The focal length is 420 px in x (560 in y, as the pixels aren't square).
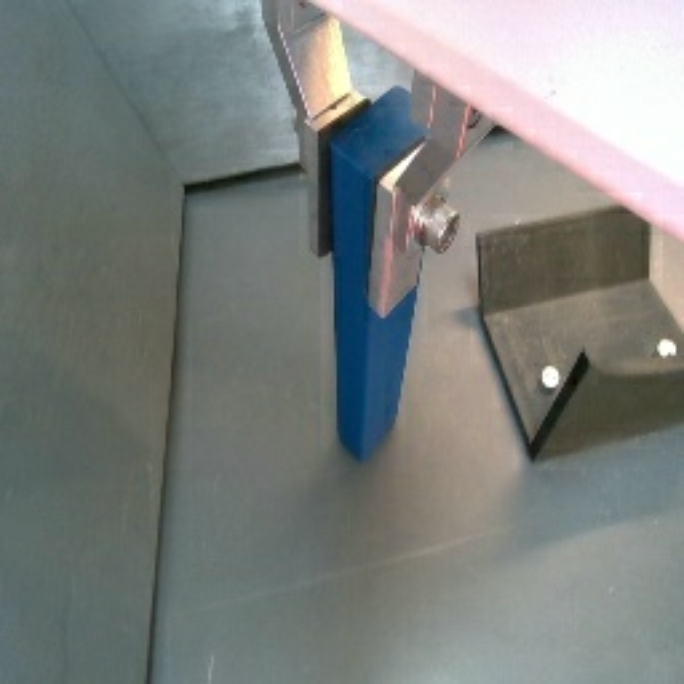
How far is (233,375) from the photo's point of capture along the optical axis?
0.27 m

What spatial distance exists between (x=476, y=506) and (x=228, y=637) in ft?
0.45

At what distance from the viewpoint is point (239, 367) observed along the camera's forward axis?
27.5cm

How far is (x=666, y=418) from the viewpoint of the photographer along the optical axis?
0.757ft

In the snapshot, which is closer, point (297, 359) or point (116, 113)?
point (297, 359)

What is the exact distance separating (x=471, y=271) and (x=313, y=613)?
7.95 inches

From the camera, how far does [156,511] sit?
224 mm

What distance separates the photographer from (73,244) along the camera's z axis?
0.810ft

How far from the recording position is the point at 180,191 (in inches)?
13.51

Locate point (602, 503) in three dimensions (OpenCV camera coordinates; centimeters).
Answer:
(14.5, 6.4, 22.3)

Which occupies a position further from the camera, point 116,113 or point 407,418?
point 116,113

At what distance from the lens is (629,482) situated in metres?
0.23

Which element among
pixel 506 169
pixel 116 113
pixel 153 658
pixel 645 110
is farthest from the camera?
pixel 506 169

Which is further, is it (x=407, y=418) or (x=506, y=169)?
(x=506, y=169)

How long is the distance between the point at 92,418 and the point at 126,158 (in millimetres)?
164

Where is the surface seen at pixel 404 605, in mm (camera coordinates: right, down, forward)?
(35, 97, 206)

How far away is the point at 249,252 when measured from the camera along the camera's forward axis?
1.057 ft

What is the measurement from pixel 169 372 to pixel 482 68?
24.0cm

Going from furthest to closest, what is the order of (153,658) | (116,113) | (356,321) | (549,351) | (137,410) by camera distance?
(116,113) > (549,351) > (137,410) > (153,658) > (356,321)

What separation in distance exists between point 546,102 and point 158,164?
331mm

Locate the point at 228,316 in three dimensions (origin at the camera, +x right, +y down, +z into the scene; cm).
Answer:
(-7.4, -1.5, 29.4)

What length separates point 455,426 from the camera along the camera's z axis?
248 millimetres

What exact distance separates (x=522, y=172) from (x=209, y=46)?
0.27 meters
